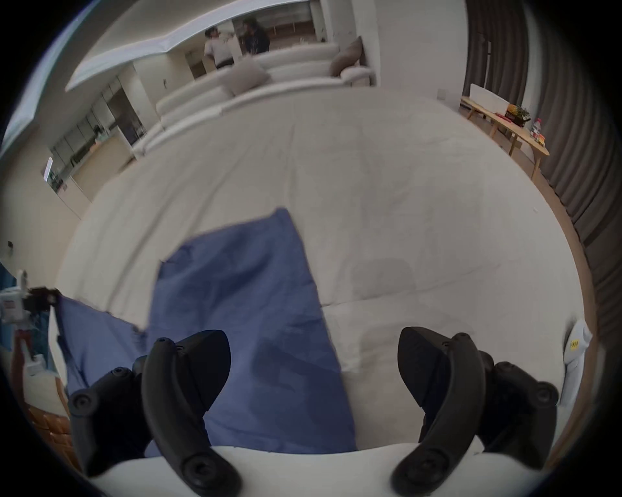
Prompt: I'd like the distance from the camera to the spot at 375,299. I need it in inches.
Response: approximately 5.3 in

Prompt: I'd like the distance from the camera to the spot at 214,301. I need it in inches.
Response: approximately 6.0 in

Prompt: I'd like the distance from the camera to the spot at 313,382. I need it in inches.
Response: approximately 4.3 in

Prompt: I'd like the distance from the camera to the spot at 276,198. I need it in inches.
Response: approximately 8.3 in

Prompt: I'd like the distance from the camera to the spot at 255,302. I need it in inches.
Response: approximately 5.7 in

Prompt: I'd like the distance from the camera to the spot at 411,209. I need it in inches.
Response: approximately 6.9 in

